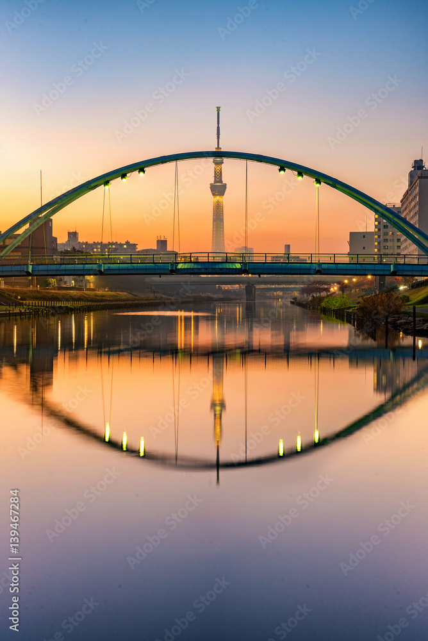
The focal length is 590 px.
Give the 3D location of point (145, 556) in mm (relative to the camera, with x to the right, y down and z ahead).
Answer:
(-1396, 4832, 11984)

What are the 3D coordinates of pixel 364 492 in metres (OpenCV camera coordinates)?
(4.13, 4.71, 16.03)

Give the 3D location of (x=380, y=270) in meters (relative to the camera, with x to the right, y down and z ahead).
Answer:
(17.83, -5.39, 62.81)

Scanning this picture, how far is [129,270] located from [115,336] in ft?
29.5

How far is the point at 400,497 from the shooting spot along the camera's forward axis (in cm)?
1571

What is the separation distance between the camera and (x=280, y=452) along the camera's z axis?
67.2ft

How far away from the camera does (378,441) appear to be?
2197cm

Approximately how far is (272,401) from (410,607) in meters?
20.2

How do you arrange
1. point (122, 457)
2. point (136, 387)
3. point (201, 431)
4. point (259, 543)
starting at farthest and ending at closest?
point (136, 387)
point (201, 431)
point (122, 457)
point (259, 543)

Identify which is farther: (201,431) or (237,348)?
(237,348)

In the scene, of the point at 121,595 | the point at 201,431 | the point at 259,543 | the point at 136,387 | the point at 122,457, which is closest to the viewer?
the point at 121,595

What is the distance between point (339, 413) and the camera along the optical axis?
89.7 ft

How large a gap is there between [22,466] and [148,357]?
31.7 m

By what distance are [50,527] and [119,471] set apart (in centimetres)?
475

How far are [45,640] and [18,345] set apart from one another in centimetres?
4951

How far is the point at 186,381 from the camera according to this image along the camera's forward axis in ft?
122

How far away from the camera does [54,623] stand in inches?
385

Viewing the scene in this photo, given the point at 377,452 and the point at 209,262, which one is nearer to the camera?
the point at 377,452

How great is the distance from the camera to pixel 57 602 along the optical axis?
10.3 m

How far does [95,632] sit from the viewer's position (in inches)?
375

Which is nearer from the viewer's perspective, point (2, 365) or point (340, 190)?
point (2, 365)

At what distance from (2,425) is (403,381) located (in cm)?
2369
